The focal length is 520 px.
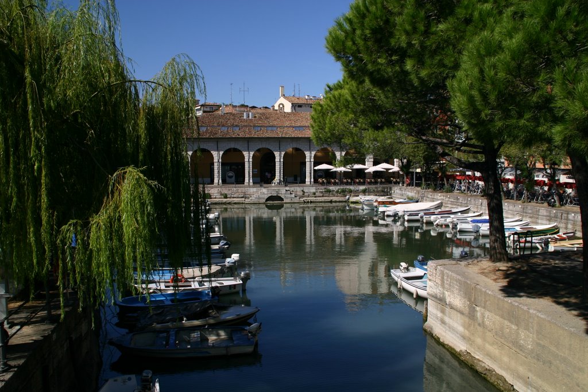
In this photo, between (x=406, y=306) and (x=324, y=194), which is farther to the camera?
(x=324, y=194)

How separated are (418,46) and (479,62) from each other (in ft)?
11.3

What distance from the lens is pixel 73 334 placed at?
940 centimetres

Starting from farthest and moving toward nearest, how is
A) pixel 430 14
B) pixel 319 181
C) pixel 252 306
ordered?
pixel 319 181 > pixel 252 306 > pixel 430 14

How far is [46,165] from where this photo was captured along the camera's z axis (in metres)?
7.09

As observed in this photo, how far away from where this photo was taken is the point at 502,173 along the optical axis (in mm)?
32469

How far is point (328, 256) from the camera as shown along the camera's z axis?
2181 cm

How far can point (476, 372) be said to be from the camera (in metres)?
9.76

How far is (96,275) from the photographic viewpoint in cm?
734

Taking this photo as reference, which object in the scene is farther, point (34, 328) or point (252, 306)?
point (252, 306)

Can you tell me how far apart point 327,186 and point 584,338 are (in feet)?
133

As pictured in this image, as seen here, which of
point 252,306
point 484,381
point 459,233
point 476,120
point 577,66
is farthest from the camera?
point 459,233

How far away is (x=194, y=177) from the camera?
10.1 metres

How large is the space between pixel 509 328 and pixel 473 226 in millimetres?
18194

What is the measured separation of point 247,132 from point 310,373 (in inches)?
1569

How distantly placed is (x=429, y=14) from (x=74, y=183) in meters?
8.08

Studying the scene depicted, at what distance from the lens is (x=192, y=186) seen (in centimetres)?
1001

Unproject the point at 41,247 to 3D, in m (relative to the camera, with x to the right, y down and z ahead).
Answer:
(-3.51, 0.72, 7.21)

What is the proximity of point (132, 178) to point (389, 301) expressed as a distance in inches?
397

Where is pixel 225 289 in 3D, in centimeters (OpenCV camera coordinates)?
(-202, 275, 1525)

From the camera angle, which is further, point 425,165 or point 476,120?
point 425,165

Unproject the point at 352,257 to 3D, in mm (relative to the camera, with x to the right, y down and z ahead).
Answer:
(2411, 2541, 21234)

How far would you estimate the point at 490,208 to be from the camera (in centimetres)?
1242
